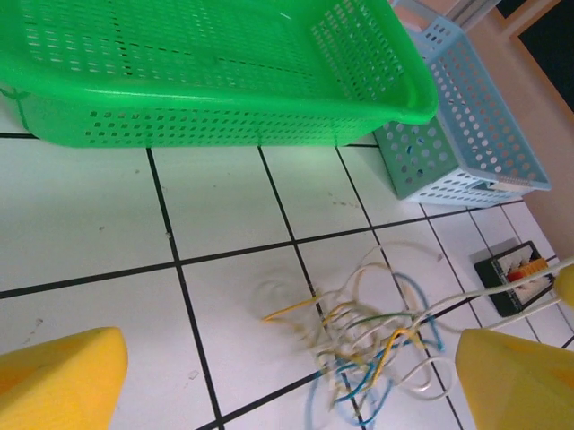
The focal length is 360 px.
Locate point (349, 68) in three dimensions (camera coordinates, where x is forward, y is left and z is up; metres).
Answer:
(0.400, -0.073, 0.168)

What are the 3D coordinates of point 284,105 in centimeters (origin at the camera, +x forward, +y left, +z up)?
(21.4, 0.0, 6.8)

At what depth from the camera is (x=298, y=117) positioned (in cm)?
26.5

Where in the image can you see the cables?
[381, 345]

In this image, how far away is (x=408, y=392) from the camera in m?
0.29

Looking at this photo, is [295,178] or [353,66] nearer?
[295,178]

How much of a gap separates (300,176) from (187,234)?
5.10 inches

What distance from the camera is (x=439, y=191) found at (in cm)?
38.9

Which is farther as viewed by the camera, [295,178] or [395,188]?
[395,188]

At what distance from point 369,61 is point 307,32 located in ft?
0.33

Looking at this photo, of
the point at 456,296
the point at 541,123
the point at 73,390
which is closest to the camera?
the point at 73,390

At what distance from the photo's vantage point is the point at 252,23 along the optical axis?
0.40m

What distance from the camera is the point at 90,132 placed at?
0.693 ft

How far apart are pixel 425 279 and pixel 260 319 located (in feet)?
0.65

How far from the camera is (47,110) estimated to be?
0.19 metres

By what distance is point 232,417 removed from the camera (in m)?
0.21

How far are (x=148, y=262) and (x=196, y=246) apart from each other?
0.114 ft

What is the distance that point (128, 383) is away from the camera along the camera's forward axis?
193mm
